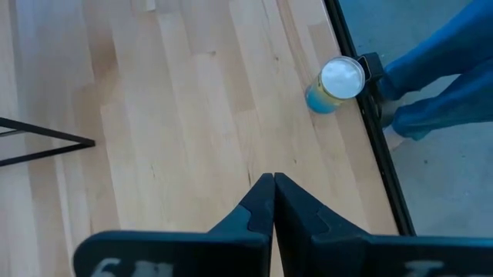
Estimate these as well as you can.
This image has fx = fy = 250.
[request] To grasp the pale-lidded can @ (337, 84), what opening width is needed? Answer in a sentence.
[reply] The true width of the pale-lidded can @ (337, 84) is 5.7 centimetres.
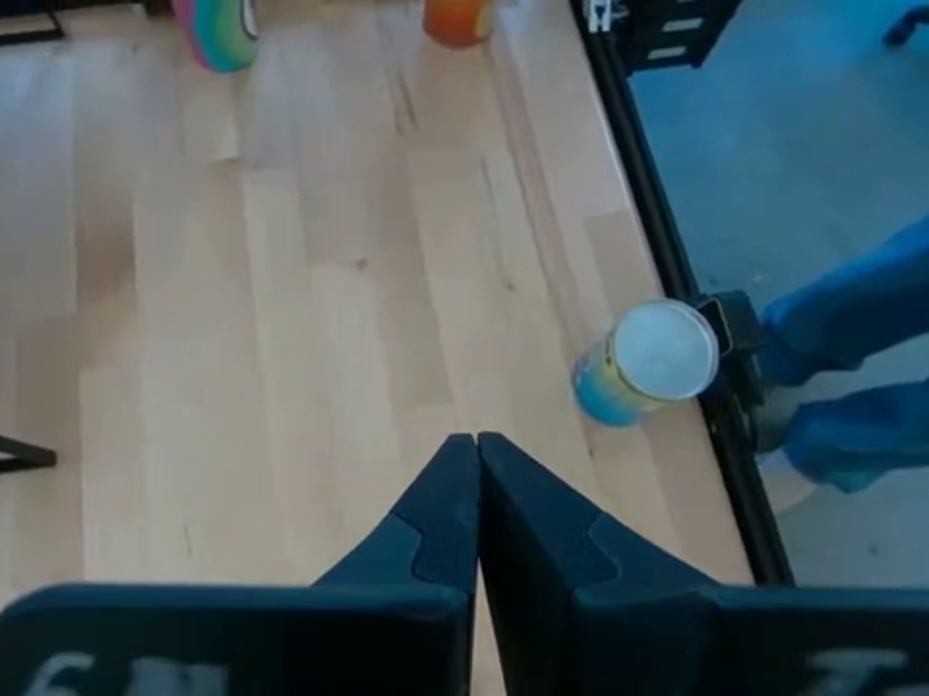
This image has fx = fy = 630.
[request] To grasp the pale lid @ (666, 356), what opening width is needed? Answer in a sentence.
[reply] The true width of the pale lid @ (666, 356) is 6.6 centimetres.
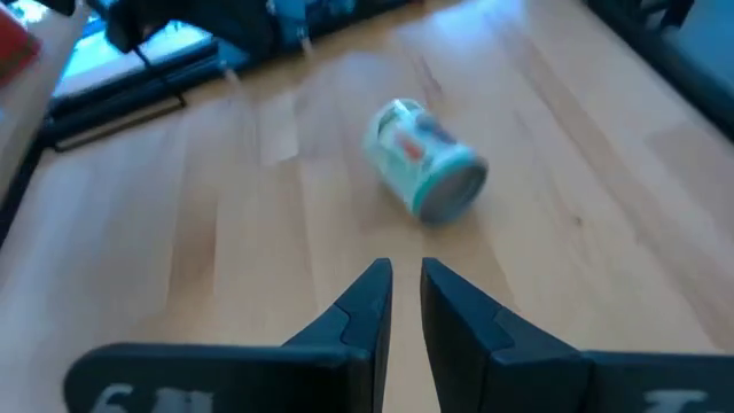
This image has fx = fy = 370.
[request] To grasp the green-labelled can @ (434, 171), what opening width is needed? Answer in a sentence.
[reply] The true width of the green-labelled can @ (434, 171) is 5.8 centimetres.
